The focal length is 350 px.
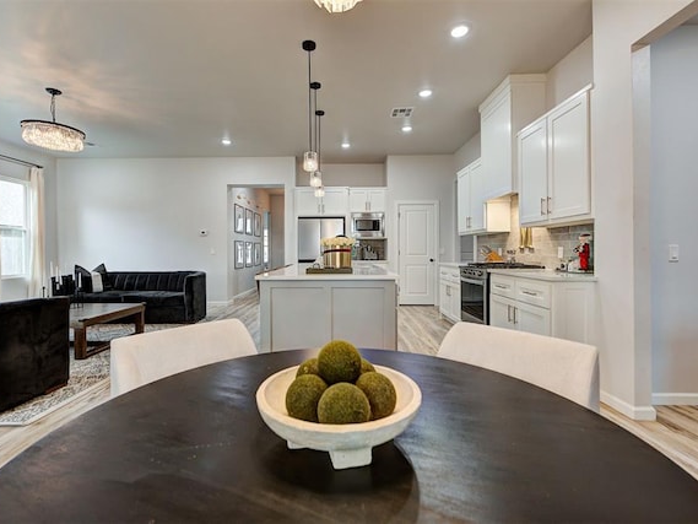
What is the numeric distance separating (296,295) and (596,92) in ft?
8.81

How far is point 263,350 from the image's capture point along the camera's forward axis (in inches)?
110

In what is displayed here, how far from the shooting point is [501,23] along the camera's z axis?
2977 millimetres

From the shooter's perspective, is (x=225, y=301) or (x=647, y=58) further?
(x=225, y=301)

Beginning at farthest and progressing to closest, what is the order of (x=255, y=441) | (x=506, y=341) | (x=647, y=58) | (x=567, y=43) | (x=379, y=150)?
(x=379, y=150), (x=567, y=43), (x=647, y=58), (x=506, y=341), (x=255, y=441)

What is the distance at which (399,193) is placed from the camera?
270 inches

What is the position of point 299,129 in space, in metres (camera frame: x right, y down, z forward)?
(-0.77, -2.05, 5.36)

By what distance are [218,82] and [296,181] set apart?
322 centimetres

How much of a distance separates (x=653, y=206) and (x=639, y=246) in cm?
45

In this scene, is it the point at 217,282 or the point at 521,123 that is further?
the point at 217,282

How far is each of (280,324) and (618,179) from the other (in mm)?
2601

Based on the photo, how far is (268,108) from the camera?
4.57 meters

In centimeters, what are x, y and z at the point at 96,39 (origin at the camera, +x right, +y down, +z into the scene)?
(-226, -198, 301)

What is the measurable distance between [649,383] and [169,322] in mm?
5469

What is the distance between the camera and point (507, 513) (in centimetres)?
46

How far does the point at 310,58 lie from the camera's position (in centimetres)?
339

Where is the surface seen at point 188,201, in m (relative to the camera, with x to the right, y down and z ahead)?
(-3.22, -1.20, 6.81)

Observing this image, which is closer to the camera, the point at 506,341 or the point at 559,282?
the point at 506,341

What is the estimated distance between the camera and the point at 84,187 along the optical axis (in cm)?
672

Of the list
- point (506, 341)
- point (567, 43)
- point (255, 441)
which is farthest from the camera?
point (567, 43)

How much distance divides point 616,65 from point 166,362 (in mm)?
3211

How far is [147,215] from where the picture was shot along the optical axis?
22.2 feet

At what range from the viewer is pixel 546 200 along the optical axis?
3216 millimetres
